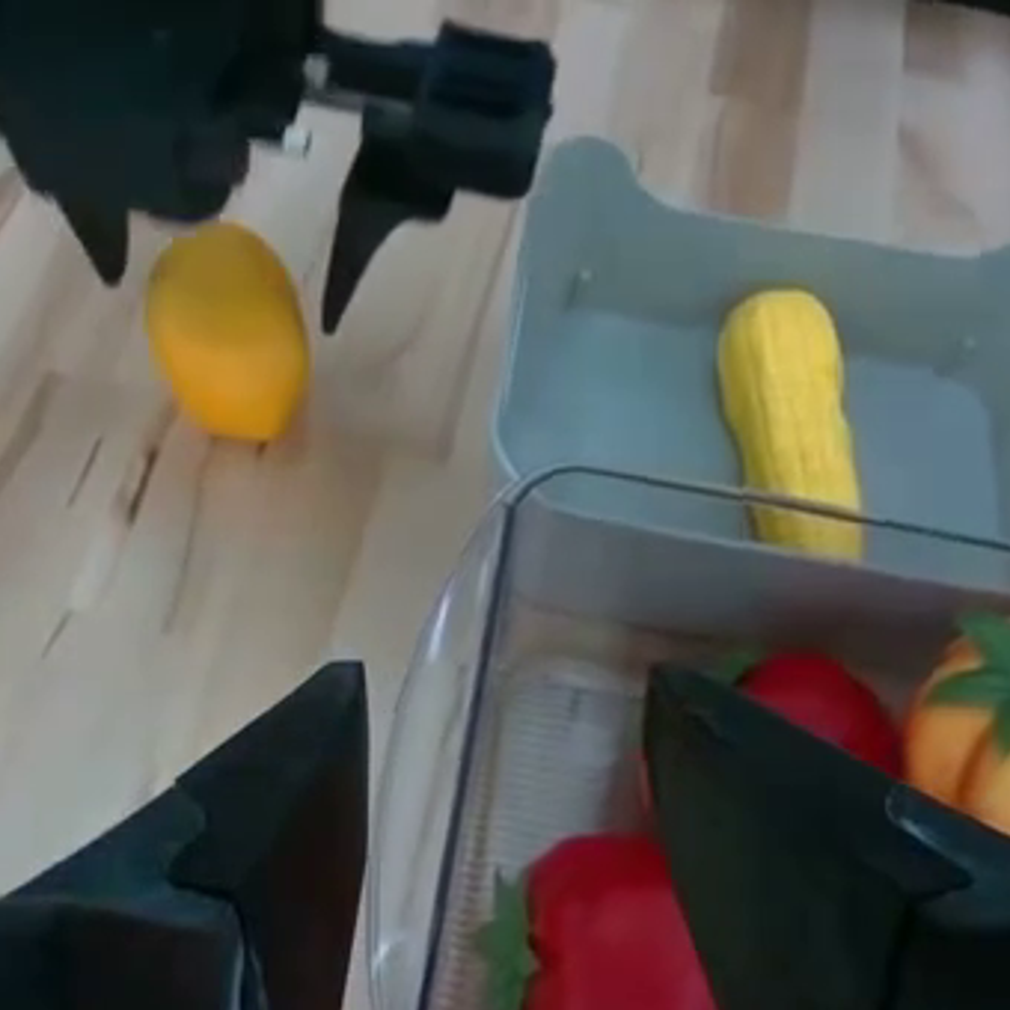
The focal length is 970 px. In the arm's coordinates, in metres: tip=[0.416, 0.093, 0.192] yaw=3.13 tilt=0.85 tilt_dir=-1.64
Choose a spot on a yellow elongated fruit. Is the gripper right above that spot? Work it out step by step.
Yellow elongated fruit: pixel (782, 366)
Spot straight below the gripper: (446, 867)
Error right in the picture ≈ 0.121 m
Error up in the picture ≈ 0.173 m
Picture right, in the arm's axes = (cos(yaw), sin(yaw)) = (cos(3.13), sin(3.13)) = (-1.000, 0.012)
Picture up, in the arm's axes = (-sin(yaw), cos(yaw)) = (-0.012, -1.000)
Move = error right · picture right + error up · picture up = 0.121 · (-1.000, 0.012) + 0.173 · (-0.012, -1.000) = (-0.123, -0.172) m
New position = tip + move = (0.416, 0.093) + (-0.123, -0.172) = (0.293, -0.079) m
Length of the move = √((-0.123)² + (-0.172)²) = 0.211 m
Lined up (within 0.02 m)? 0.211 ≥ 0.02, so no
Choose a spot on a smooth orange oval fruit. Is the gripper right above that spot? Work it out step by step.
Smooth orange oval fruit: pixel (227, 337)
Spot straight below the gripper: (446, 867)
Error right in the picture ≈ -0.064 m
Error up in the picture ≈ 0.171 m
Picture right, in the arm's axes = (cos(yaw), sin(yaw)) = (cos(3.13), sin(3.13)) = (-1.000, 0.012)
Picture up, in the arm's axes = (-sin(yaw), cos(yaw)) = (-0.012, -1.000)
Move = error right · picture right + error up · picture up = -0.064 · (-1.000, 0.012) + 0.171 · (-0.012, -1.000) = (0.062, -0.172) m
New position = tip + move = (0.416, 0.093) + (0.062, -0.172) = (0.478, -0.079) m
Length of the move = √(0.062² + (-0.172)²) = 0.183 m
Lined up (within 0.02 m)? 0.183 ≥ 0.02, so no
